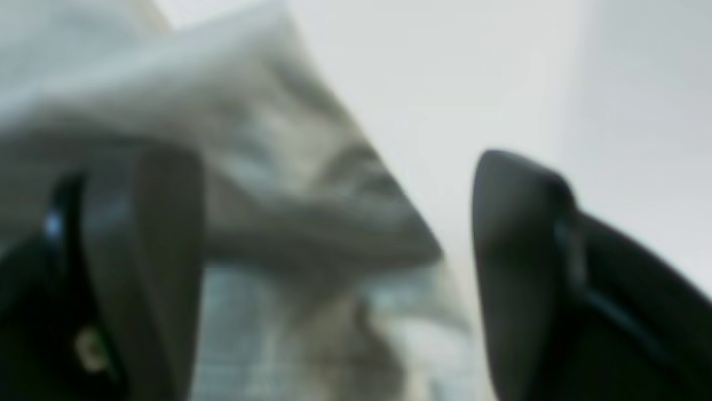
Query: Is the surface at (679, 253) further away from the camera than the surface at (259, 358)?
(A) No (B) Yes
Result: B
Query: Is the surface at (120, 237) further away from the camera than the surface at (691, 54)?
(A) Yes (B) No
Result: B
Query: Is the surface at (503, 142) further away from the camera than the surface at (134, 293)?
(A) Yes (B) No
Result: A
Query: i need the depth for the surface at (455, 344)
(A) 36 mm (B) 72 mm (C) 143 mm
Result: C
